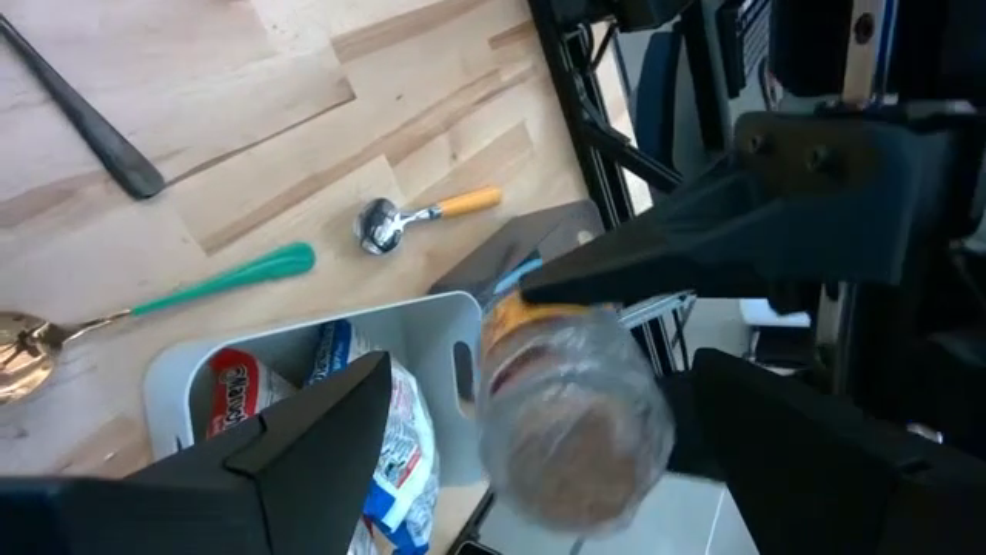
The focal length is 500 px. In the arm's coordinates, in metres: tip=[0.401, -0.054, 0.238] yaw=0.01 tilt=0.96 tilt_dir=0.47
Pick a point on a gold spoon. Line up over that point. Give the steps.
Gold spoon: at (33, 338)
Spot straight below the gripper: (543, 369)
Gap right in the picture: about -0.049 m
Gap up in the picture: about -0.003 m
Picture right, in the arm's axes = (cos(yaw), sin(yaw)) = (cos(0.01), sin(0.01)) = (1.000, 0.010)
Picture up, in the arm's axes = (-sin(yaw), cos(yaw)) = (-0.010, 1.000)
Move = gap right * picture right + gap up * picture up = -0.049 * (1.000, 0.010) + (-0.003) * (-0.010, 1.000) = (-0.049, -0.003) m
Target = tip + move = (0.401, -0.054) + (-0.049, -0.003) = (0.352, -0.057) m
Length of the move = sqrt((-0.049)^2 + (-0.003)^2) = 0.049 m
Lined up to begin with (within 0.02 m)? 0.049 >= 0.02, so no
